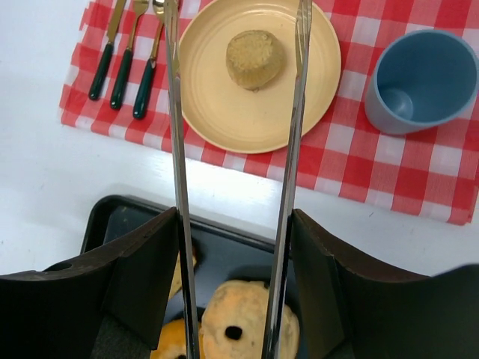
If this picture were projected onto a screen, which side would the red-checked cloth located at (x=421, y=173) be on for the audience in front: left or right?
Right
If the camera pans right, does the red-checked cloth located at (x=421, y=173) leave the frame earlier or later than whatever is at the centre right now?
Later
